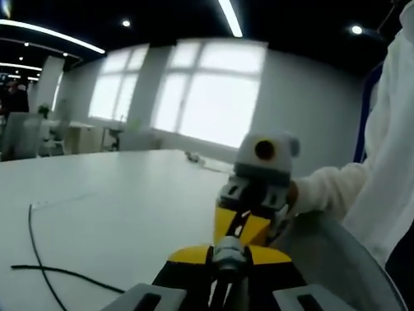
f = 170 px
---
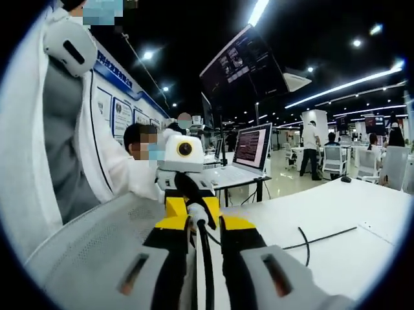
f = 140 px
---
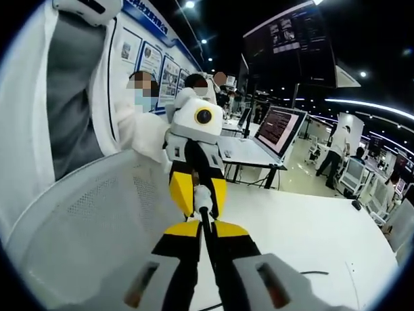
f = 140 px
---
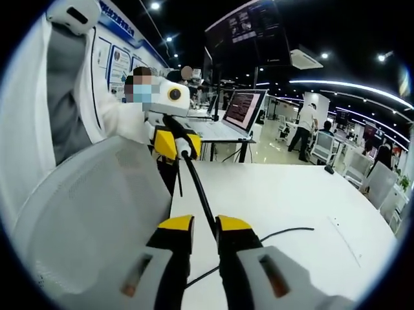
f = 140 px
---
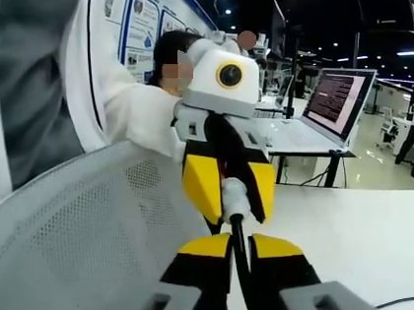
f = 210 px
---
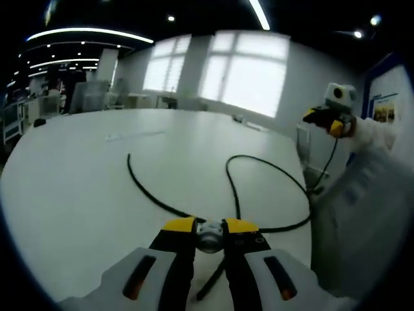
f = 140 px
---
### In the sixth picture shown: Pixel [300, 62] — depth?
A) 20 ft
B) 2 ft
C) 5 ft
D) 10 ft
C

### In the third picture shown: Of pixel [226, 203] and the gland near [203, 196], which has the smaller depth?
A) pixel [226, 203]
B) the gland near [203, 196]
B

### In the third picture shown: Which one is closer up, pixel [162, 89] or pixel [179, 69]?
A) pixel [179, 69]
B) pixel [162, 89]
B

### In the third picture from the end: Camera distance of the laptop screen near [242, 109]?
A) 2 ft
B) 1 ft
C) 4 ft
A

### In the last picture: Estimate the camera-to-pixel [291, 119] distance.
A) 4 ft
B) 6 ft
B

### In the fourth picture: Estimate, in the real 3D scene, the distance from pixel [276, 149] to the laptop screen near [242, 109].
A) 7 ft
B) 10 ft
B

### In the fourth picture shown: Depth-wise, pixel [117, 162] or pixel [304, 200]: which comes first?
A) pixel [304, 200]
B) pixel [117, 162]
B

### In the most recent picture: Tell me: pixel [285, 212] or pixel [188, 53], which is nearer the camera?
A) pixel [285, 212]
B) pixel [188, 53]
A

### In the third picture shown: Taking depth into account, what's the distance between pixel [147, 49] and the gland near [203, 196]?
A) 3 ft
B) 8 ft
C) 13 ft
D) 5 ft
B

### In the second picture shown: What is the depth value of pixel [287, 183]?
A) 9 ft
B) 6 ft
A

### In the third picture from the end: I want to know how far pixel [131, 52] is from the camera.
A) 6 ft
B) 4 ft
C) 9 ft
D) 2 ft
A

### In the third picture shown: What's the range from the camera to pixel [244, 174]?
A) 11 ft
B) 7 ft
B

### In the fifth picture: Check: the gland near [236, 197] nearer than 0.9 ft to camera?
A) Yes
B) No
A

